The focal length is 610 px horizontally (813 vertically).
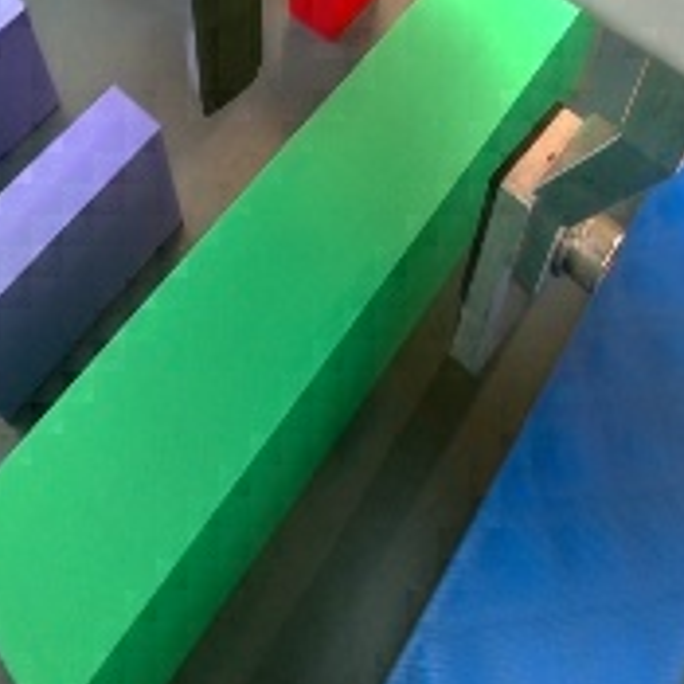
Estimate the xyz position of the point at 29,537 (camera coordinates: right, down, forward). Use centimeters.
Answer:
(-5.8, 2.7, 11.0)

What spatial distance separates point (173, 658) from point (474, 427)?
8.3cm

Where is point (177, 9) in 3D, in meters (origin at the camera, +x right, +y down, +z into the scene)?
(-0.062, -0.094, 0.224)

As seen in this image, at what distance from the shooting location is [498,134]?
156 mm

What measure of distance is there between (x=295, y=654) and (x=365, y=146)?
90mm

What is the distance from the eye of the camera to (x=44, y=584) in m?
0.106

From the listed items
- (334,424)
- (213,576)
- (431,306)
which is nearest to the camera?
(213,576)

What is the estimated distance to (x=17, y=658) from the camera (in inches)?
3.99

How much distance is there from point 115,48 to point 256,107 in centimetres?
5.8

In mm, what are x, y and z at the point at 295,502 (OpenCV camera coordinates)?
(-12, 29, 151)

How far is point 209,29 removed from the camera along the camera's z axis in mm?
138

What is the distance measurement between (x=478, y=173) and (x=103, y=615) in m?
0.114

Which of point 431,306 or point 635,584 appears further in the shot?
point 431,306

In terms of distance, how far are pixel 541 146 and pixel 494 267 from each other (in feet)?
0.065

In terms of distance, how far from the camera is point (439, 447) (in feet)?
0.517

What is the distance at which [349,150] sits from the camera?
147 millimetres

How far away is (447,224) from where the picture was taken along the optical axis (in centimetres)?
15.3

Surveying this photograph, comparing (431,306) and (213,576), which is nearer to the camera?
(213,576)

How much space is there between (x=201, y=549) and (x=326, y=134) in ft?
0.259

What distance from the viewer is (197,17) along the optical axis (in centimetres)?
13.5

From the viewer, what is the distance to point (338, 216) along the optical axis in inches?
5.49

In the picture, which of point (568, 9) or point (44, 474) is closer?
point (44, 474)

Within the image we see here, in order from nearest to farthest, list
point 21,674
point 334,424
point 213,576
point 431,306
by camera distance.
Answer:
1. point 21,674
2. point 213,576
3. point 334,424
4. point 431,306
